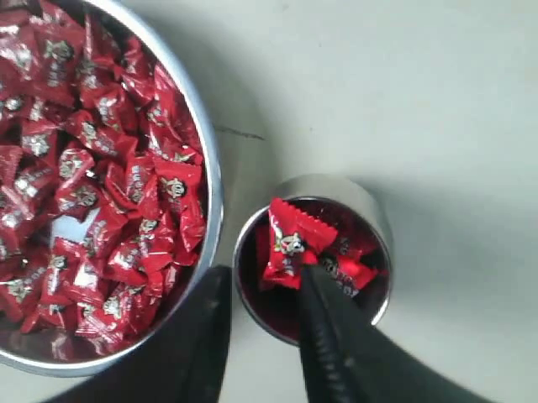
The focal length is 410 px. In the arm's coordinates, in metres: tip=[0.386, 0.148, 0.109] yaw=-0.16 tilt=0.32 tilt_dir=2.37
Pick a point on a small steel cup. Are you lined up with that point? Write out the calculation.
Small steel cup: pixel (273, 306)
Where the gripper would land: (294, 245)
Gap right in the image ~ -0.012 m
Gap up in the image ~ -0.036 m
Image right, in the arm's axes = (cos(yaw), sin(yaw)) = (cos(-0.16), sin(-0.16)) = (0.987, -0.159)
Image up, in the arm's axes = (-sin(yaw), cos(yaw)) = (0.159, 0.987)
Move = gap right * image right + gap up * image up = -0.012 * (0.987, -0.159) + (-0.036) * (0.159, 0.987) = (-0.018, -0.034) m
Target = tip + move = (0.386, 0.148) + (-0.018, -0.034) = (0.368, 0.114) m
Distance to move = sqrt((-0.018)**2 + (-0.034)**2) = 0.038 m
Lined up (within 0.02 m)? 0.038 >= 0.02, so no
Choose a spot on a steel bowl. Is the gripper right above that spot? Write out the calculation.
Steel bowl: pixel (53, 353)
Where the gripper would land: (294, 245)
Gap right in the image ~ -0.161 m
Gap up in the image ~ -0.103 m
Image right, in the arm's axes = (cos(yaw), sin(yaw)) = (cos(-0.16), sin(-0.16)) = (0.987, -0.159)
Image up, in the arm's axes = (-sin(yaw), cos(yaw)) = (0.159, 0.987)
Move = gap right * image right + gap up * image up = -0.161 * (0.987, -0.159) + (-0.103) * (0.159, 0.987) = (-0.175, -0.076) m
Target = tip + move = (0.386, 0.148) + (-0.175, -0.076) = (0.211, 0.072) m
Distance to move = sqrt((-0.175)**2 + (-0.076)**2) = 0.191 m
Lined up (within 0.02 m)? 0.191 >= 0.02, so no
